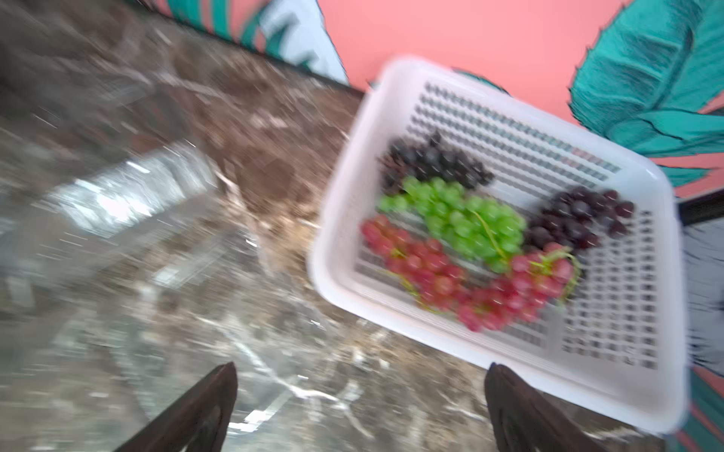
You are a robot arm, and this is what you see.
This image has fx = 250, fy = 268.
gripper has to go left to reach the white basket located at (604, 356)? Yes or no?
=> no
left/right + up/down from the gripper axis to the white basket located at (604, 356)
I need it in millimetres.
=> 265 mm to the right and 146 mm down.
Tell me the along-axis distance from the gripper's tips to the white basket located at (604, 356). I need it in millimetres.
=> Approximately 129 mm.
